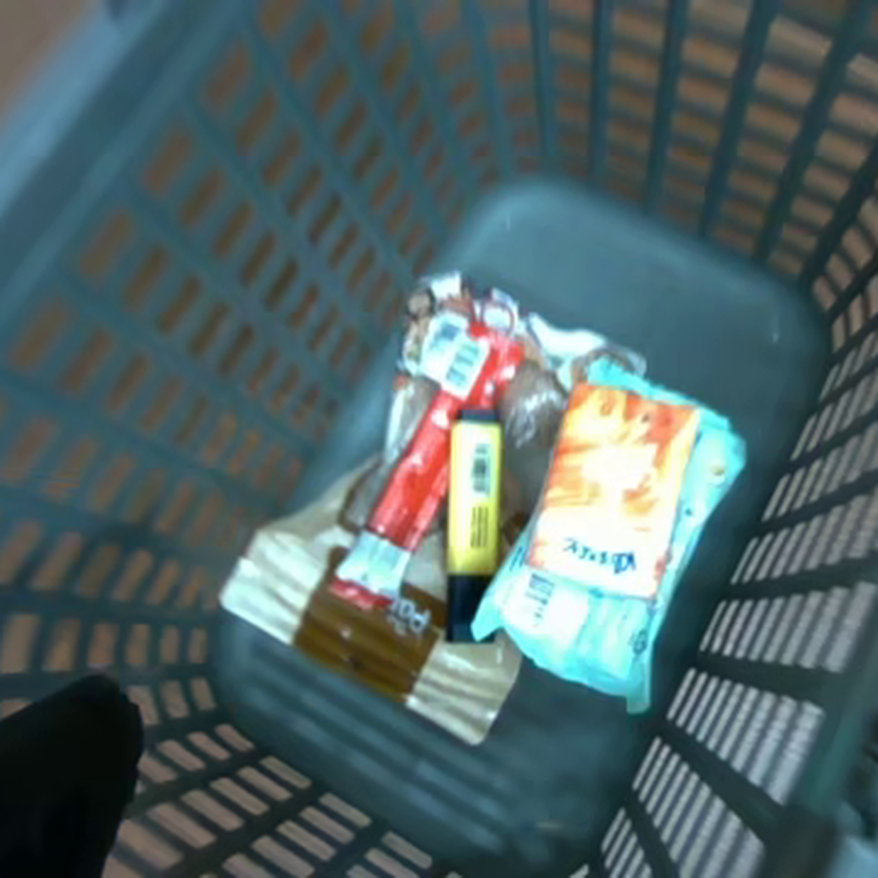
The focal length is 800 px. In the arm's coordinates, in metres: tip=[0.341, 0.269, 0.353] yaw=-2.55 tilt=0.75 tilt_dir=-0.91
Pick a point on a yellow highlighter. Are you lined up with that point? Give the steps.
Yellow highlighter: at (476, 435)
Where the gripper would land if lowered vertically: (585, 692)
Error right in the image ≈ -0.053 m
Error up in the image ≈ 0.121 m
Image right, in the arm's axes = (cos(yaw), sin(yaw)) = (cos(-2.55), sin(-2.55)) = (-0.830, -0.558)
Image up, in the arm's axes = (-sin(yaw), cos(yaw)) = (0.558, -0.830)
Move = error right × image right + error up × image up = -0.053 × (-0.830, -0.558) + 0.121 × (0.558, -0.830) = (0.112, -0.071) m
Goal = tip + move = (0.341, 0.269) + (0.112, -0.071) = (0.453, 0.198) m
Distance to move = √(0.112² + (-0.071)²) = 0.133 m
Lined up (within 0.02 m)? 0.133 ≥ 0.02, so no
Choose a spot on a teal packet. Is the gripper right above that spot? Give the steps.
Teal packet: at (584, 632)
Where the gripper would land if lowered vertically: (585, 692)
Error right in the image ≈ 0.001 m
Error up in the image ≈ 0.023 m
Image right, in the arm's axes = (cos(yaw), sin(yaw)) = (cos(-2.55), sin(-2.55)) = (-0.830, -0.558)
Image up, in the arm's axes = (-sin(yaw), cos(yaw)) = (0.558, -0.830)
Move = error right × image right + error up × image up = 0.001 × (-0.830, -0.558) + 0.023 × (0.558, -0.830) = (0.012, -0.020) m
Goal = tip + move = (0.341, 0.269) + (0.012, -0.020) = (0.353, 0.249) m
Distance to move = √(0.012² + (-0.020)²) = 0.023 m
Lined up (within 0.02 m)? 0.023 ≥ 0.02, so no
